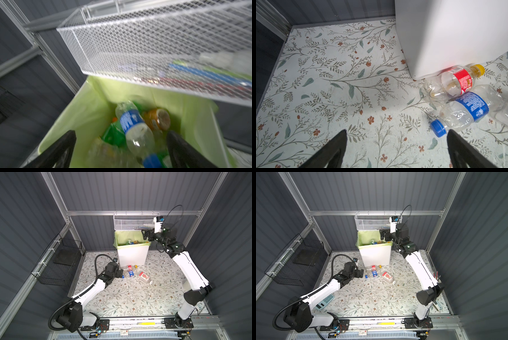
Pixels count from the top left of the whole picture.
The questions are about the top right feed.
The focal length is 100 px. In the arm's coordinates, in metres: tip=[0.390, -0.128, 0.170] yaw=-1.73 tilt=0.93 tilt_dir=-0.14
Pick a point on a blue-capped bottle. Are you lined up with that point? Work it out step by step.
Blue-capped bottle: pixel (462, 112)
Going straight down, the gripper lands at: (397, 134)
Gap right in the image ≈ 0.131 m
Gap up in the image ≈ 0.035 m
Image right, in the arm's axes = (cos(yaw), sin(yaw)) = (cos(-1.73), sin(-1.73)) = (-0.159, -0.987)
Image up, in the arm's axes = (-sin(yaw), cos(yaw)) = (0.987, -0.159)
Move = gap right × image right + gap up × image up = 0.131 × (-0.159, -0.987) + 0.035 × (0.987, -0.159) = (0.014, -0.135) m
Target = tip + move = (0.390, -0.128) + (0.014, -0.135) = (0.404, -0.263) m
Distance to move = √(0.014² + (-0.135)²) = 0.136 m
Lined up (within 0.02 m)? 0.136 ≥ 0.02, so no
